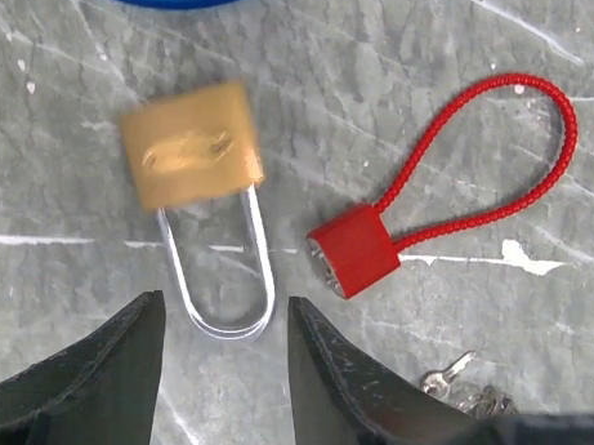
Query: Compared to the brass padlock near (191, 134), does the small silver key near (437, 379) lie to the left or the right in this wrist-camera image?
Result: right
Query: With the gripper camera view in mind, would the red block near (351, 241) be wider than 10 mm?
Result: yes
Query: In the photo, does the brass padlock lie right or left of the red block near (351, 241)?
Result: left
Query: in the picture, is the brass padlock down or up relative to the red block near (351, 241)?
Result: up
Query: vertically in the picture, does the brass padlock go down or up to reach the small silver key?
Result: down
